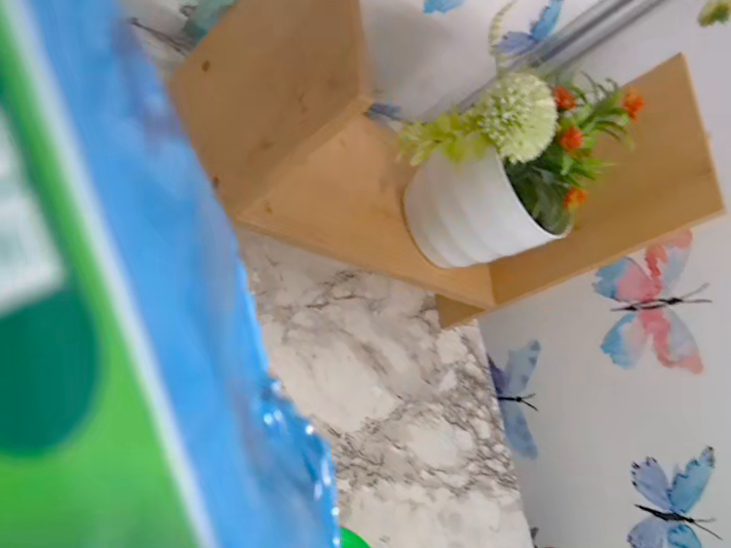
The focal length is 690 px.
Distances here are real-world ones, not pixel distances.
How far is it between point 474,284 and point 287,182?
255mm

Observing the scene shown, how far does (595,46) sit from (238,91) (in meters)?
0.517

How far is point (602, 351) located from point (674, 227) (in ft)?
0.718

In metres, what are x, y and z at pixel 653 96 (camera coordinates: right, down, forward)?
(0.260, -0.145, 0.682)

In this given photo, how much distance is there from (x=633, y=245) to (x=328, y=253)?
0.291m

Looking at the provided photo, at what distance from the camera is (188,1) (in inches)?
24.72

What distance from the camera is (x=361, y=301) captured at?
0.709m

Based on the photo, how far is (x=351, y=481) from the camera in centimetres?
61.0

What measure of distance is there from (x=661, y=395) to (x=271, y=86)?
54.7 cm

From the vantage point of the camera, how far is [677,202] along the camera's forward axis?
65.3 cm

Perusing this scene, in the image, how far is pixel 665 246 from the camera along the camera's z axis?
0.798 m

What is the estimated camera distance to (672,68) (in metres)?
0.676

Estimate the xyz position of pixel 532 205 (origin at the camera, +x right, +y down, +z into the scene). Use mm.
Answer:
(145, -51, 638)

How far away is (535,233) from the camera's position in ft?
2.016

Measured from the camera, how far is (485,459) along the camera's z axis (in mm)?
775

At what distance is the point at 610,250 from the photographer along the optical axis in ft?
2.245

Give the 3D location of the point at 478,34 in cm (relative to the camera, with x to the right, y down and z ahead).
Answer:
(12.1, -23.9, 81.5)

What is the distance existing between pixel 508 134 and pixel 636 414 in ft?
1.275
